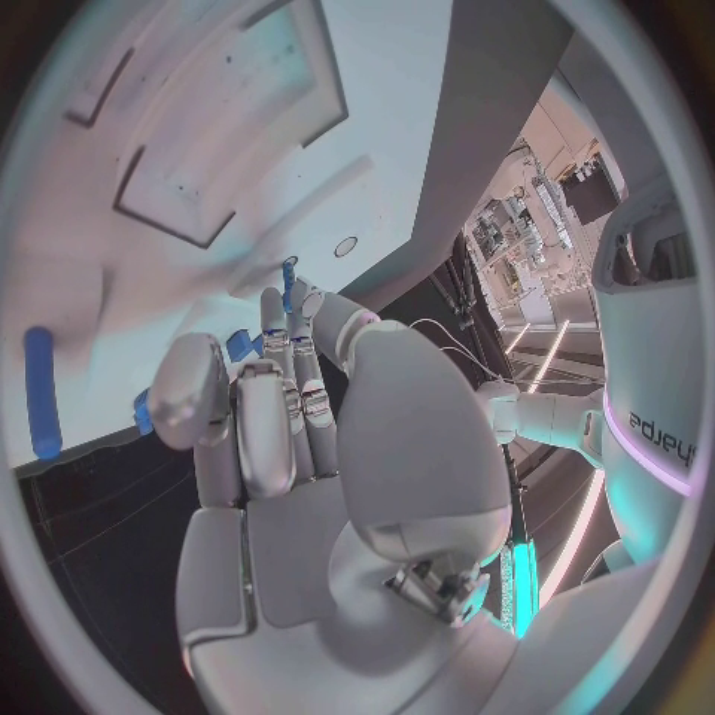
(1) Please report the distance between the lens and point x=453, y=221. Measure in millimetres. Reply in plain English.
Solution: From where the picture was taken, point x=453, y=221 is about 272 mm away.
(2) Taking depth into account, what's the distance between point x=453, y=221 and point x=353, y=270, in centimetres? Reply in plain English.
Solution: In the real scene, point x=453, y=221 and point x=353, y=270 are separated by 19.3 cm, point to point.
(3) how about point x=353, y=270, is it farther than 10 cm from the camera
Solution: yes
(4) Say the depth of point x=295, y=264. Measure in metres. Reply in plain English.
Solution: Point x=295, y=264 appears at a camera distance of 0.141 m.
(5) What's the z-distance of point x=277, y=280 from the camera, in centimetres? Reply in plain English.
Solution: Point x=277, y=280 is at a depth of 14.6 cm.
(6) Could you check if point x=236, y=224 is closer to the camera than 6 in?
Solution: yes
